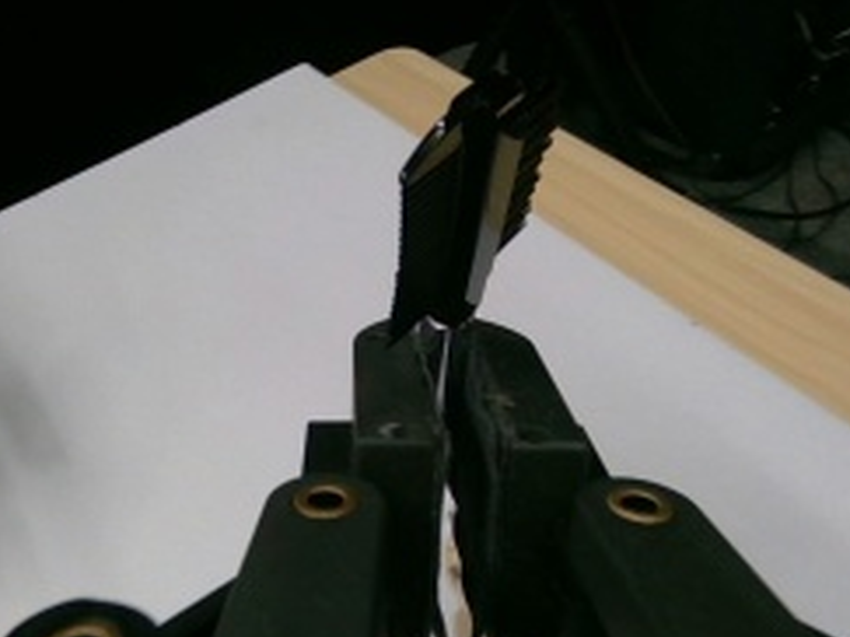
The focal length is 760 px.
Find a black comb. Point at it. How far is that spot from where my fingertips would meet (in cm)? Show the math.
Where the fingertips would meet: pixel (419, 366), depth ≈ 11.2 cm
Black comb: pixel (470, 173), depth ≈ 8.4 cm
Forward = object depth - fingertip depth = 8.4 - 11.2 = -2.8 cm
Right of the fingertips ≈ 0.3 cm
Down from the fingertips ≈ -2.3 cm
Distance = √(forward² + right² + down²) = √((-2.8)² + 0.3² + (-2.3)²) = 3.6 cm
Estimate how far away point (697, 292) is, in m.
0.45
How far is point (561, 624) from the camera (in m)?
0.07
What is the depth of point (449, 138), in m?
0.08
